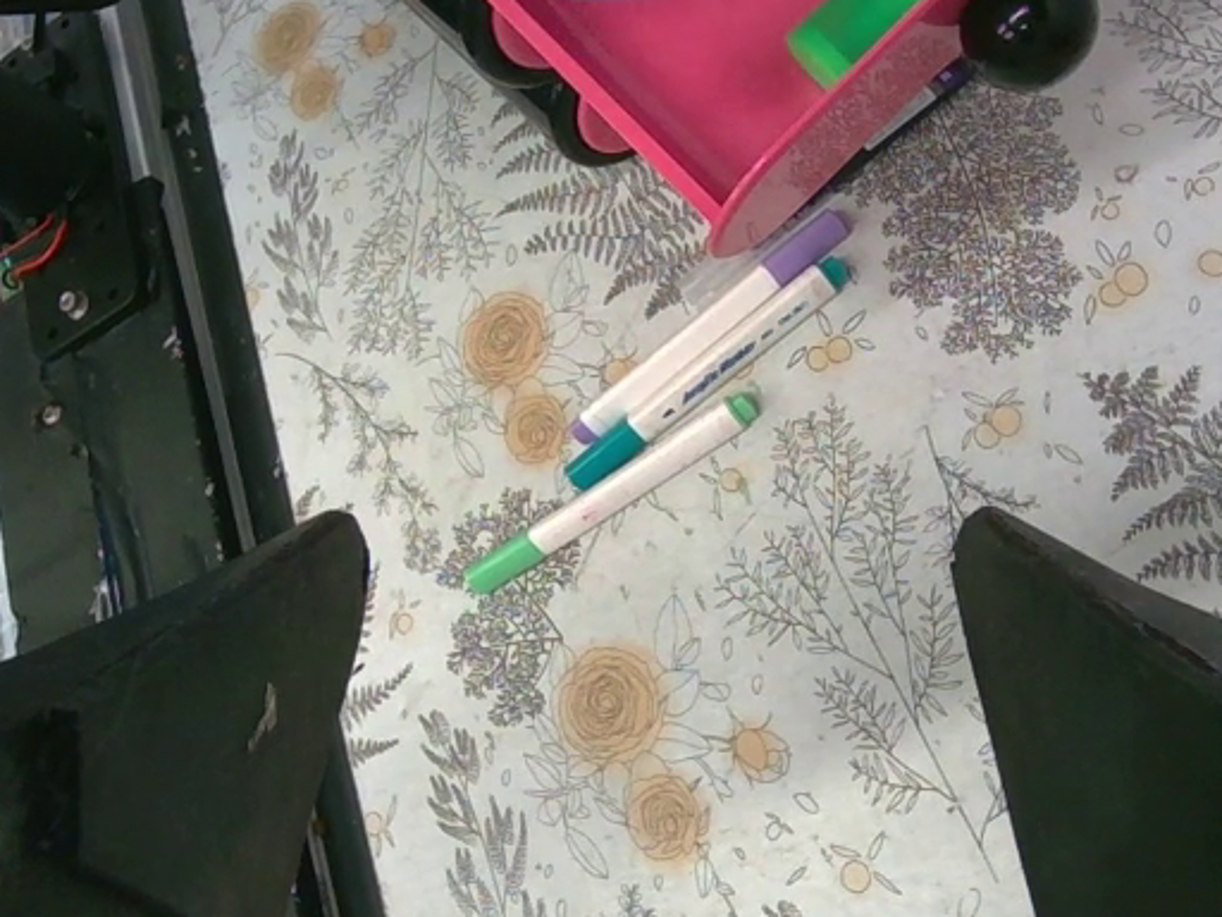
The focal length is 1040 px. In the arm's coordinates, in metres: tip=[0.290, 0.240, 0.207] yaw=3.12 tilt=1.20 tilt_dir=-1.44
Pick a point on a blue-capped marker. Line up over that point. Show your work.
Blue-capped marker: pixel (769, 323)
Where the gripper would land: (896, 634)
Offset right in the image ≈ -0.035 m
Offset up in the image ≈ 0.107 m
Image right, in the arm's axes = (cos(yaw), sin(yaw)) = (cos(3.12), sin(3.12)) = (-1.000, 0.022)
Image up, in the arm's axes = (-sin(yaw), cos(yaw)) = (-0.022, -1.000)
Move = offset right × image right + offset up × image up = -0.035 × (-1.000, 0.022) + 0.107 × (-0.022, -1.000) = (0.033, -0.108) m
New position = tip + move = (0.290, 0.240) + (0.033, -0.108) = (0.323, 0.132) m
Length of the move = √(0.033² + (-0.108)²) = 0.113 m
Lined up already (within 0.02 m)? 0.113 ≥ 0.02, so no
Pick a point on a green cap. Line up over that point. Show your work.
Green cap: pixel (516, 555)
Where the gripper would land: (896, 634)
Offset right in the image ≈ -0.134 m
Offset up in the image ≈ 0.032 m
Image right, in the arm's axes = (cos(yaw), sin(yaw)) = (cos(3.12), sin(3.12)) = (-1.000, 0.022)
Image up, in the arm's axes = (-sin(yaw), cos(yaw)) = (-0.022, -1.000)
Move = offset right × image right + offset up × image up = -0.134 × (-1.000, 0.022) + 0.032 × (-0.022, -1.000) = (0.133, -0.035) m
New position = tip + move = (0.290, 0.240) + (0.133, -0.035) = (0.423, 0.205) m
Length of the move = √(0.133² + (-0.035)²) = 0.138 m
Lined up already (within 0.02 m)? 0.138 ≥ 0.02, so no
